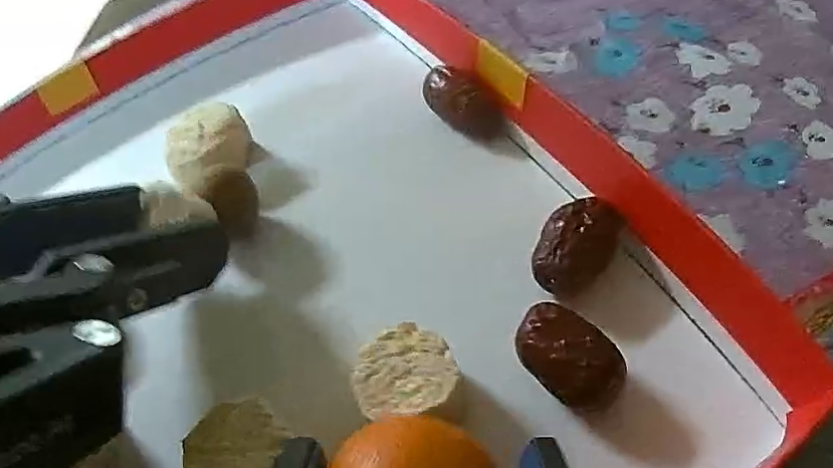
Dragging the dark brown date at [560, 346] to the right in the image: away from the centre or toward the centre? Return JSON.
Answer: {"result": "away from the centre"}
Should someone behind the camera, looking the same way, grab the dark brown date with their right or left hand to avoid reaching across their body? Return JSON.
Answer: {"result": "right"}
